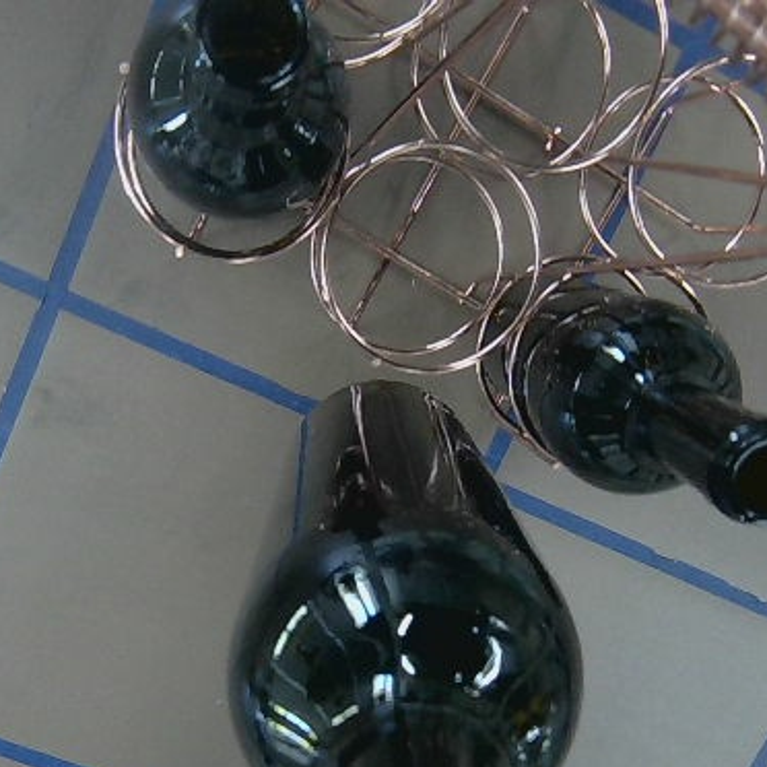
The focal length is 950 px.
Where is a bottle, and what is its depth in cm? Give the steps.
Pixel: (236, 155)
Endpoints: (128, 108), (345, 108)
Size in pixels = 345 - 128 = 217 px
Actual size ≈ 6.8 cm
Depth = focal length × actual size / size in pixels = 950 × 6.8 / 217 = 29.8 cm
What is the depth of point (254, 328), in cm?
47.6
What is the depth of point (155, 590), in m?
0.506
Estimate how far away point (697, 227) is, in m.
0.481
